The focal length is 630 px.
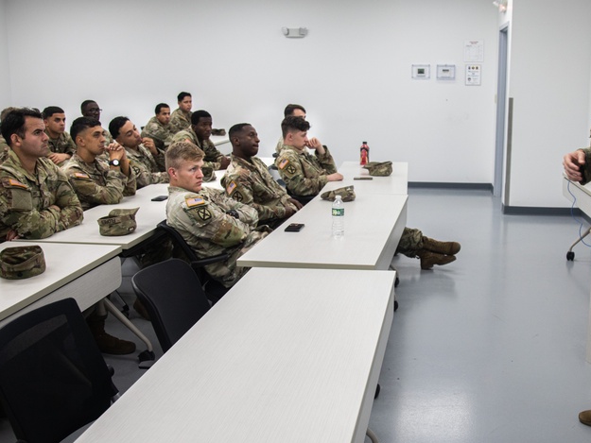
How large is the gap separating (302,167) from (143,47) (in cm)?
553

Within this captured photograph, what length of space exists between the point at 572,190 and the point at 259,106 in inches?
191

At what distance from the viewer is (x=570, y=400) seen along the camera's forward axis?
3081 mm

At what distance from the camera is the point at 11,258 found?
9.18 feet

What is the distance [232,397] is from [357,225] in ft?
6.94

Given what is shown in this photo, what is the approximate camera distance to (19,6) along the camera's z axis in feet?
33.5

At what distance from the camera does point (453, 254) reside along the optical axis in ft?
17.3

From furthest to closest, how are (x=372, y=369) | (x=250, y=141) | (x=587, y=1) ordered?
(x=587, y=1) → (x=250, y=141) → (x=372, y=369)

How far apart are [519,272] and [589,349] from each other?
1825 mm

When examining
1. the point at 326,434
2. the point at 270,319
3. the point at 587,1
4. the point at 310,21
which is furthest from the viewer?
the point at 310,21

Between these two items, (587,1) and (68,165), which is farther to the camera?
(587,1)

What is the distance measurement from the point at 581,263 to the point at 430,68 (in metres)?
4.42

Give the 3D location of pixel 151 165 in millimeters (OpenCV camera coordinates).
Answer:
(-1449, -563, 6523)

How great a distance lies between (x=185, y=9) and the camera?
31.5ft

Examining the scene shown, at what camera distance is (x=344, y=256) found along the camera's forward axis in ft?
10.0

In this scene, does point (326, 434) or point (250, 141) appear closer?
point (326, 434)

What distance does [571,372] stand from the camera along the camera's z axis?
337 centimetres

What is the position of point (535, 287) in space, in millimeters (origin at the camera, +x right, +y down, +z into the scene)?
(1848, 509, 4779)

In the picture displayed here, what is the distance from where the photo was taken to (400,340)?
3.88 meters

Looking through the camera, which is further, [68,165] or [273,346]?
[68,165]

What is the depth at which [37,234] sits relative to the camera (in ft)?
11.8

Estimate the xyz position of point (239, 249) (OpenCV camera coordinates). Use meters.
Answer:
(-0.33, 0.17, 3.79)

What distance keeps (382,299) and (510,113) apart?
5.51 m
